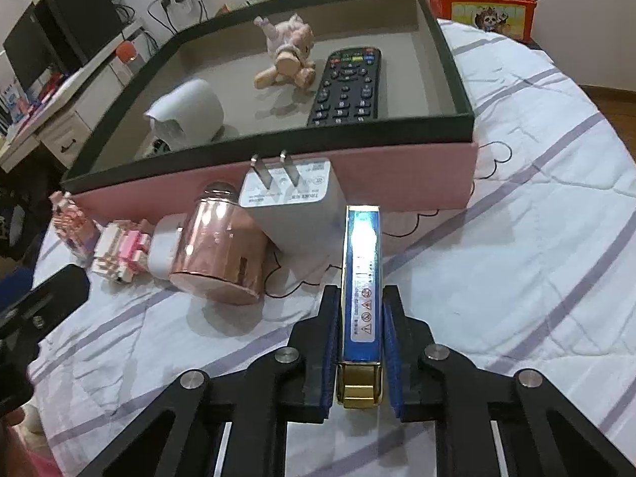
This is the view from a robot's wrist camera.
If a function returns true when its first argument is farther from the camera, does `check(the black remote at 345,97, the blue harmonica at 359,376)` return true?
yes

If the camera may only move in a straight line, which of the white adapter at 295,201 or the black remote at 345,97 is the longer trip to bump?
the black remote

